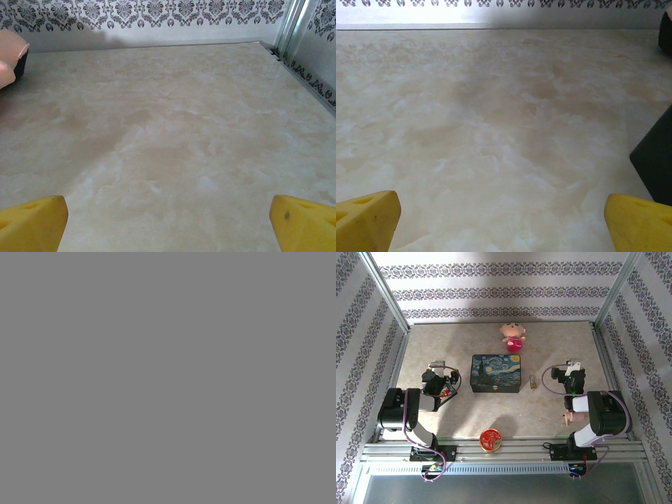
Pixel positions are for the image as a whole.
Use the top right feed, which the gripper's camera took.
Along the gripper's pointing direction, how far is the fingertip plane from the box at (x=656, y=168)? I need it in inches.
2.6 in.
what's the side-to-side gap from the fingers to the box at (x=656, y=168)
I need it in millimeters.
Right 126 mm.
